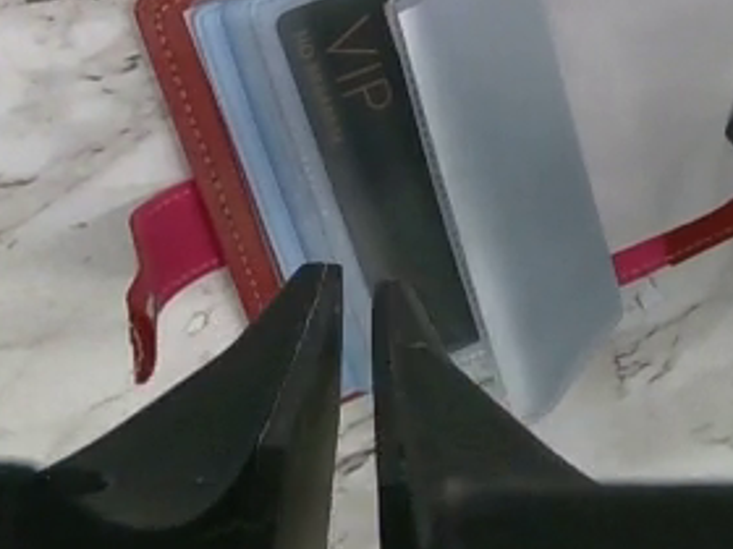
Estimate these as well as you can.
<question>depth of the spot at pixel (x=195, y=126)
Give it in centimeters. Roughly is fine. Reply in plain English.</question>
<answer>Measured from the camera, the spot at pixel (x=195, y=126) is 21cm away.</answer>
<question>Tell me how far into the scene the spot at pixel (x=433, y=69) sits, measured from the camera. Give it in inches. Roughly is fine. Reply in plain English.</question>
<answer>From the lens, the spot at pixel (x=433, y=69) is about 8in away.</answer>
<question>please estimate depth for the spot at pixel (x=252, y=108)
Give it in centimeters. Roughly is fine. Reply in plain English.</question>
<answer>Seen from the camera, the spot at pixel (x=252, y=108) lies at a depth of 21cm.</answer>
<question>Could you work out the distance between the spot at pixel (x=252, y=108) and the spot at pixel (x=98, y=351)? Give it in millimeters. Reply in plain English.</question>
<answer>The straight-line distance between the spot at pixel (x=252, y=108) and the spot at pixel (x=98, y=351) is 64mm.</answer>
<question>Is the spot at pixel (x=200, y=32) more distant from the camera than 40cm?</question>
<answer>no</answer>
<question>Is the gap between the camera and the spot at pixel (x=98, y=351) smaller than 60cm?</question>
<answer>yes</answer>
